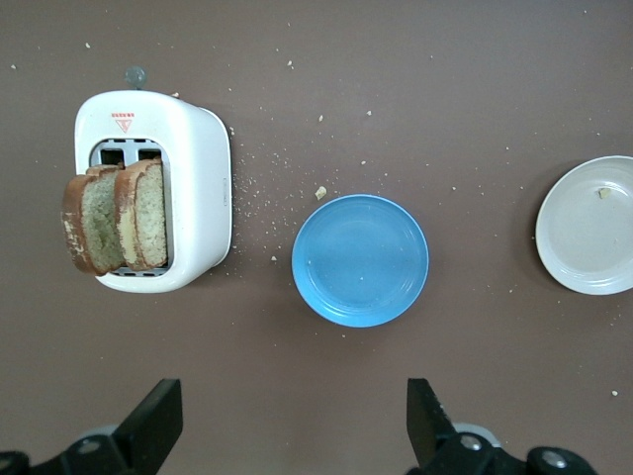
### How much distance separates the camera from the surface at x=227, y=257?
The surface at x=227, y=257 has a depth from the camera of 59 centimeters.

### Distance to the surface at x=307, y=160 exceeds distance to the surface at x=89, y=233 by how much?
Measured from the camera, the surface at x=307, y=160 sits behind the surface at x=89, y=233 by 19 centimeters.

### how far the surface at x=285, y=141 from the surface at x=227, y=257
The surface at x=285, y=141 and the surface at x=227, y=257 sit about 20 centimeters from each other.

### Camera distance of the surface at x=274, y=47?
From the lens, the surface at x=274, y=47 is about 53 centimeters away.

